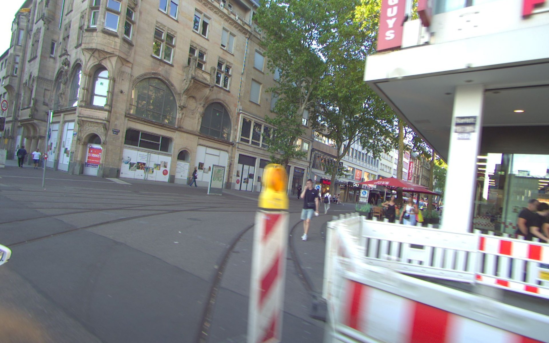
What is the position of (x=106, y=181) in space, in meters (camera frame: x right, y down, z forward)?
(-12.97, 0.15, 21.60)

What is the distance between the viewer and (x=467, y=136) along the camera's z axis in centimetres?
619

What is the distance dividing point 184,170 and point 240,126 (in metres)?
8.44

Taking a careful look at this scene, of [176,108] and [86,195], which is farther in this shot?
[176,108]

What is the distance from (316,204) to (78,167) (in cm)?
2085

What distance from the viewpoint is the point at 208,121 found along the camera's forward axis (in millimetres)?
29431

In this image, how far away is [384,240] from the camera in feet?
18.3

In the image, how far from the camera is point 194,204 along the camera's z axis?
1601 centimetres

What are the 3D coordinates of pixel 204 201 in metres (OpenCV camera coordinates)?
(-4.67, 1.43, 18.35)

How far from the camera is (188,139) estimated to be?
1084 inches

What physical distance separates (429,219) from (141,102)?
25089 millimetres

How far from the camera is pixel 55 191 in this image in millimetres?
13592

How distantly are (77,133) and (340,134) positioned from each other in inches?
1193

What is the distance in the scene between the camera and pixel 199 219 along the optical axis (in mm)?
10227

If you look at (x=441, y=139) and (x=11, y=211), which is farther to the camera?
(x=441, y=139)

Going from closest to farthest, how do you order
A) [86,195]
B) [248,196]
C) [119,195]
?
[86,195], [119,195], [248,196]

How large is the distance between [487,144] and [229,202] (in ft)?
51.1

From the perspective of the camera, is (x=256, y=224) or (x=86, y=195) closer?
(x=256, y=224)

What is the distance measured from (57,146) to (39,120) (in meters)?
4.74

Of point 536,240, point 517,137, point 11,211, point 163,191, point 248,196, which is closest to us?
point 536,240

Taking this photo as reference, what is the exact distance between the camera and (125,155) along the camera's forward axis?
2333cm

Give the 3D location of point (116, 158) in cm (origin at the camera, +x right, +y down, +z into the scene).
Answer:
(-1261, -156, 2232)

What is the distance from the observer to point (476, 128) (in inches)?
240
